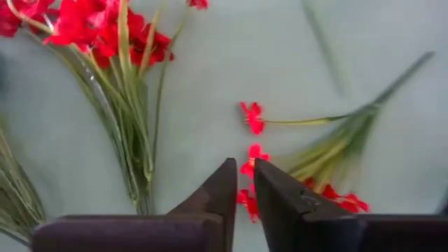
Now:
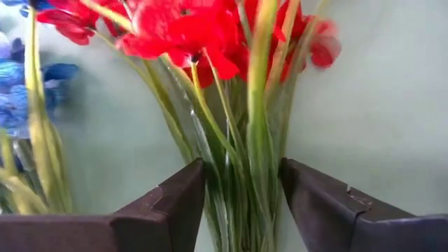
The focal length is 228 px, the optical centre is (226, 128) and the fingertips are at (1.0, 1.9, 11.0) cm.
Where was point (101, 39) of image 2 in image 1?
[27, 34]
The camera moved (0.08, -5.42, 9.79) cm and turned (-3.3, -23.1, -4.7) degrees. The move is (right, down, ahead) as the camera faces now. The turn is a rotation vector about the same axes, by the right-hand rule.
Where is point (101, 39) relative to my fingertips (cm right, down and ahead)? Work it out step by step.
Same point in image 1: (27, 34)
Lens distortion: small
Corrected for the turn = (27, 34) rotated by (3.3, 23.1, 4.7) degrees = (156, 30)
Parallax in x = 156 - 101 = 55 px
Pixels from centre = 156 - 226 = -70 px
Depth = (focal length · move right - pixels from centre · move ahead) / parallax = (228 · 0.08 - (-70) · 9.79) / 55 = (18.24 - (-685.3)) / 55 = 703.54 / 55 = 12.8 cm
Right of the camera = (x - centre x) · depth / focal length = (101 - 226) · 12.8 / 228 = -7.0 cm
Down from the camera = (y - centre y) · depth / focal length = (39 - 128) · 12.8 / 228 = -5.0 cm
From the fingertips = (right, down, depth) - fingertips = (-7.0, -5.0, 12.8) - (1.0, 1.9, 11.0) = (-8.0, -6.9, 1.8) cm
Between the fingers? no
